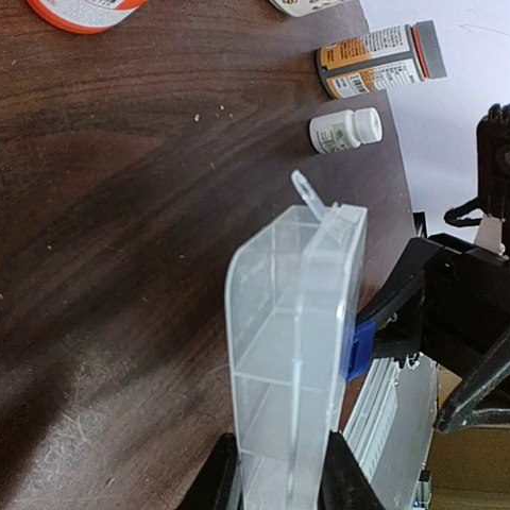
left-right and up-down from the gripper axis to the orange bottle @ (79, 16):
Left 7 cm; up 13 cm.
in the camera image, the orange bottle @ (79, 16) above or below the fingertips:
Above.
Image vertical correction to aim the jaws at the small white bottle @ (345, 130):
Up.
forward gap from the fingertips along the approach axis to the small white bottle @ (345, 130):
20 cm.
